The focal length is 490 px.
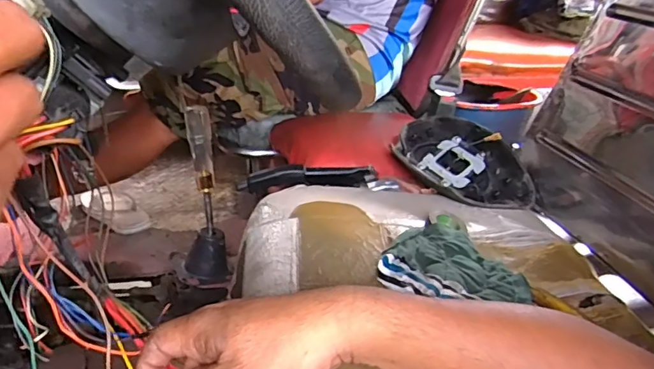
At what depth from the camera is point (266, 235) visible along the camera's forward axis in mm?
589

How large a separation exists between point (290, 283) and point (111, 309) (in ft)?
0.553

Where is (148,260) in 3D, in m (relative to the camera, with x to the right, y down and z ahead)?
(-0.393, 0.166, 1.070)

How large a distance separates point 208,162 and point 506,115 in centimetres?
66.0

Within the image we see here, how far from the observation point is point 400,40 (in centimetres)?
97.3

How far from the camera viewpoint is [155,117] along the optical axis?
92.4 cm

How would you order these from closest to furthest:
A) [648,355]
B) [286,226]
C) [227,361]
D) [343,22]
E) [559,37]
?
[227,361]
[648,355]
[286,226]
[343,22]
[559,37]

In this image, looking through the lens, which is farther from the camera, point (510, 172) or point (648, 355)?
point (510, 172)

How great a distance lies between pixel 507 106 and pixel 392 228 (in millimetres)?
618

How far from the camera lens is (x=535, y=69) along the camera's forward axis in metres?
1.240

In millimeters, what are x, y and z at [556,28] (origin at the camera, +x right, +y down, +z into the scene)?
(669, -455, 1424)

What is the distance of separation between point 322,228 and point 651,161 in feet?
1.368

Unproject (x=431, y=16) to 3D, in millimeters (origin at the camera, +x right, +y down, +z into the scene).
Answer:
(228, -365, 1062)

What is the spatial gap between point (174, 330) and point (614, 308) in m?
0.467

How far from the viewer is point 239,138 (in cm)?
99.6

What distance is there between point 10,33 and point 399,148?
26.23 inches

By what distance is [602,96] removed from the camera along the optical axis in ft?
2.178

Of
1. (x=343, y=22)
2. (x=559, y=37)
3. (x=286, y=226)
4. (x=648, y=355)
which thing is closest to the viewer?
(x=648, y=355)

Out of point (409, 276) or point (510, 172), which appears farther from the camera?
point (510, 172)

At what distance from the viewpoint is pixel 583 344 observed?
1.099 feet

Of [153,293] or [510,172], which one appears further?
[153,293]

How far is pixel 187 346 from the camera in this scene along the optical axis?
0.325 meters

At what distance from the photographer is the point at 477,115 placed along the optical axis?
1047 millimetres
